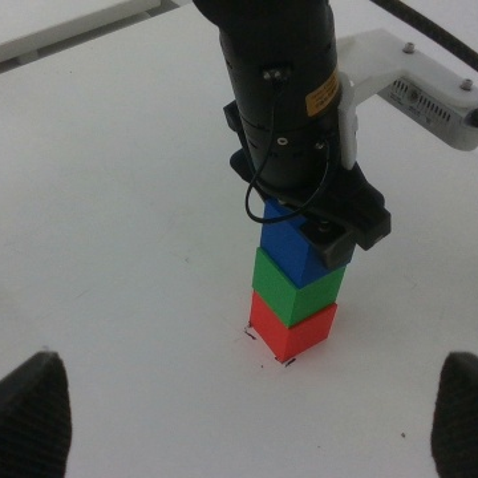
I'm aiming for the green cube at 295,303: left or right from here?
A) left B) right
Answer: B
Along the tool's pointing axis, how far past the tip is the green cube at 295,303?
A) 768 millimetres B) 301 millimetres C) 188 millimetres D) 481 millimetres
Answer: B
